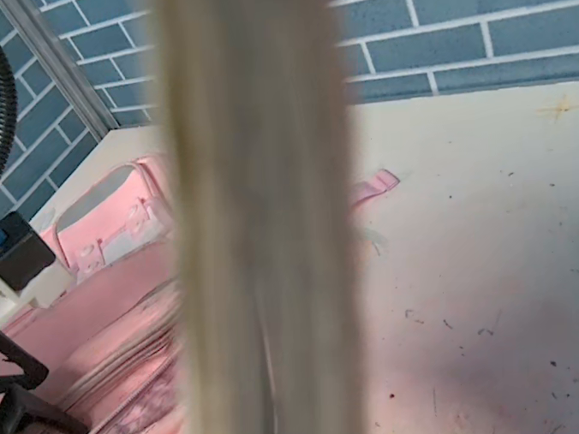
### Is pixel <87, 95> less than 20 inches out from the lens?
No.

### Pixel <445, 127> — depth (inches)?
Around 21.4 inches.

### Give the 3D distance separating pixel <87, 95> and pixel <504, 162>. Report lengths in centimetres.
Around 68.1 centimetres.

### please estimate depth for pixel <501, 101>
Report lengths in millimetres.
Around 534 millimetres.

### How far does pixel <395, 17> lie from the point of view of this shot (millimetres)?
Around 593 millimetres.

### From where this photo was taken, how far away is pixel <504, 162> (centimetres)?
Around 47.6 centimetres.

